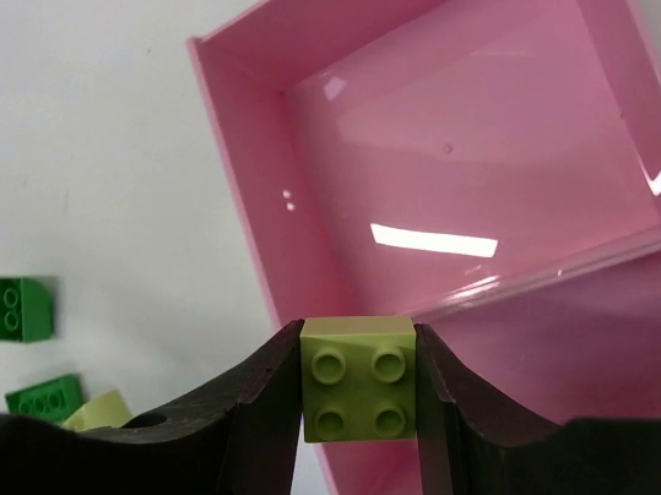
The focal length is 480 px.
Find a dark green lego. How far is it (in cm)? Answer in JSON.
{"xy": [22, 300], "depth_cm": 33.0}
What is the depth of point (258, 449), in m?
0.087
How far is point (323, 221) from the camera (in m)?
0.267
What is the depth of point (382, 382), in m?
0.129
